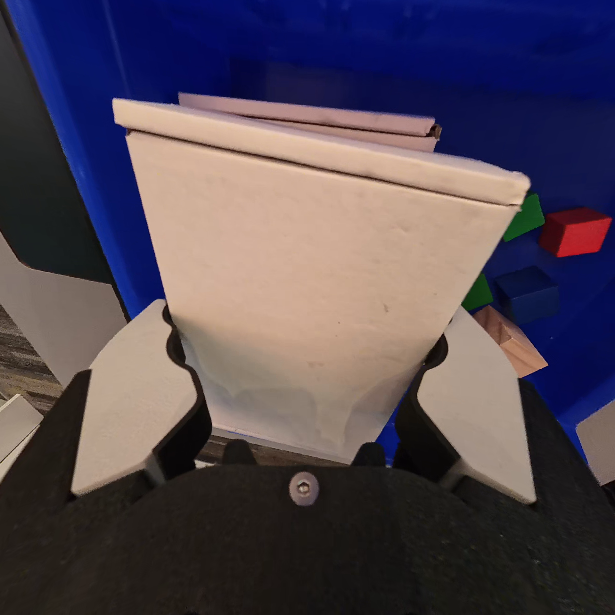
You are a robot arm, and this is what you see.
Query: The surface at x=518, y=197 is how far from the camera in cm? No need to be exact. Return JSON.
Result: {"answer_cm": 6}
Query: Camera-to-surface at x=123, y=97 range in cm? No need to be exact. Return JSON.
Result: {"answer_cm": 9}
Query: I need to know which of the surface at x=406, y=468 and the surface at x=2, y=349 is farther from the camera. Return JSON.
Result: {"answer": "surface at x=2, y=349"}
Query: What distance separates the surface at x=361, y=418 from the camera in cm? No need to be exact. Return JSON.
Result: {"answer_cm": 12}
